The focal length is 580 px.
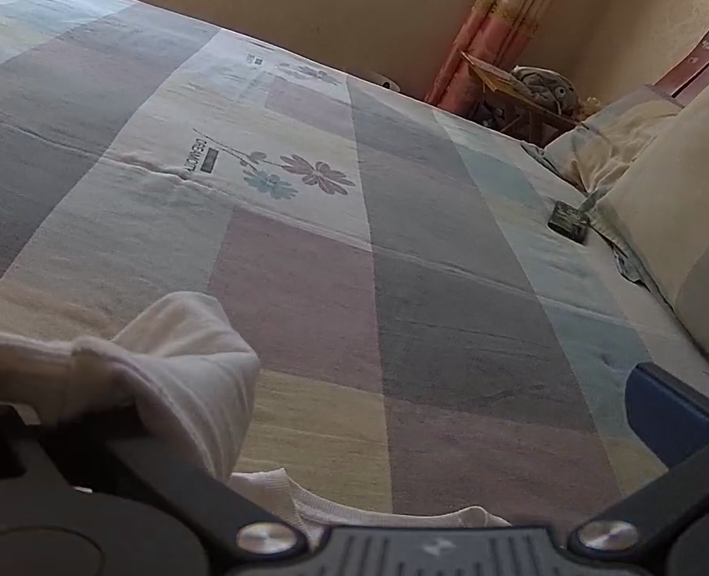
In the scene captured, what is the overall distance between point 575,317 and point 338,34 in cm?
180.2

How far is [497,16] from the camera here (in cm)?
199.5

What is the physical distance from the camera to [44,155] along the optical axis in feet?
1.92

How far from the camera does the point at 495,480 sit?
0.47 metres

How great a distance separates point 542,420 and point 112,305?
0.41m

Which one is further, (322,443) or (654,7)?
(654,7)

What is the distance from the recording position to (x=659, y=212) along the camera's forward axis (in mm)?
912

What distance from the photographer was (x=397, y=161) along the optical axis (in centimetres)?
98.7

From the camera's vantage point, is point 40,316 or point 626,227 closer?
point 40,316

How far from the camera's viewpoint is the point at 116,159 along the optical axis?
2.091 feet

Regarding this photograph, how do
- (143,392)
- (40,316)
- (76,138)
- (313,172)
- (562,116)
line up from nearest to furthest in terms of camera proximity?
(143,392), (40,316), (76,138), (313,172), (562,116)

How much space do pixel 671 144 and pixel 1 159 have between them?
40.79 inches

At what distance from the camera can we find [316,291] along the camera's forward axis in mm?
596

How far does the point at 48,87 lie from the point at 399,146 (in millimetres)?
629

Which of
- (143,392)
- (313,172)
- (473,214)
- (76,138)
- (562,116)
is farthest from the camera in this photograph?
(562,116)

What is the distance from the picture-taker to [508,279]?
0.78 m

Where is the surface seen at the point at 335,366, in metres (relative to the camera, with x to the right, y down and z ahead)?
(-0.017, 0.070, 0.516)

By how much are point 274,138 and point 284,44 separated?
1.52 meters

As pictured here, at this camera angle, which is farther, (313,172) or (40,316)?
(313,172)

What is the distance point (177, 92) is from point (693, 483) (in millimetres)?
914

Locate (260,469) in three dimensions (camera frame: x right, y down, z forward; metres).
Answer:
(-0.069, 0.130, 0.402)

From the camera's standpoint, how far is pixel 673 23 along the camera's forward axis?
162.6 cm

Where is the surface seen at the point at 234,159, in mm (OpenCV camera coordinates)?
(-161, -165, 746)
